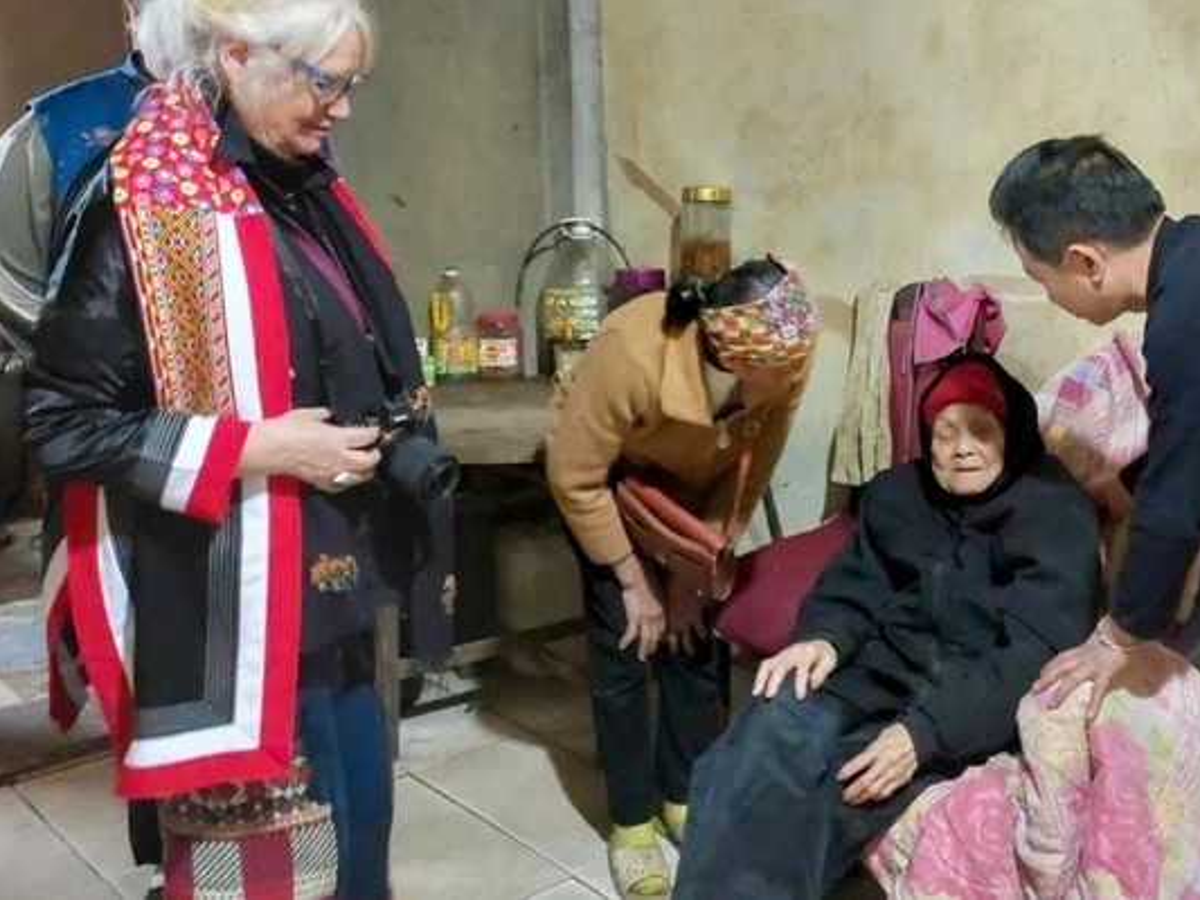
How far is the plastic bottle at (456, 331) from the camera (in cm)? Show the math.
Opposite edges: (446, 267), (455, 378)
Actual size ≈ 23.5 cm
Size in the image = √((455 - 446)² + (378 - 267)²) = 111 px
Focal length ≈ 1340 px
Depth = focal length × actual size / size in the image = 1340 × 23.5 / 111 = 283.7 cm
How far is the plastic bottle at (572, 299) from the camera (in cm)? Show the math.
Opposite edges: (592, 222), (554, 380)
Actual size ≈ 34.9 cm
Size in the image = √((592 - 554)² + (380 - 222)²) = 163 px
Depth = focal length × actual size / size in the image = 1340 × 34.9 / 163 = 286.9 cm
